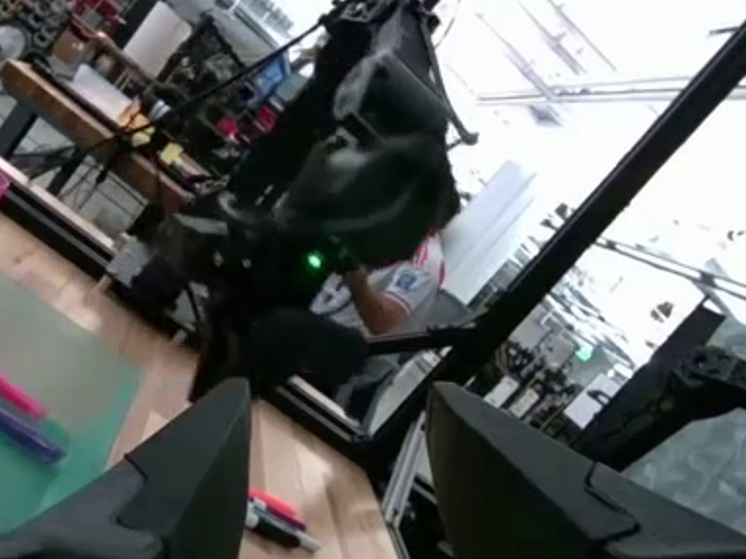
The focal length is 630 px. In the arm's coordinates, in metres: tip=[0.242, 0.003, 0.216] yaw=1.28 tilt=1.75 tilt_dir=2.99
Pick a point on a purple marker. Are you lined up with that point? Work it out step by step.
Purple marker: pixel (10, 424)
Going straight down, the gripper lands: below the image
Gap right in the image ~ -0.095 m
Gap up in the image ~ 0.285 m
Image right, in the arm's axes = (cos(yaw), sin(yaw)) = (cos(1.28), sin(1.28)) = (0.287, 0.958)
Image up, in the arm's axes = (-sin(yaw), cos(yaw)) = (-0.958, 0.287)
Move = gap right * image right + gap up * image up = -0.095 * (0.287, 0.958) + 0.285 * (-0.958, 0.287) = (-0.300, -0.009) m
Target = tip + move = (0.242, 0.003) + (-0.300, -0.009) = (-0.058, -0.006) m
Length of the move = sqrt((-0.300)**2 + (-0.009)**2) = 0.300 m
Lined up (within 0.02 m)? 0.300 >= 0.02, so no
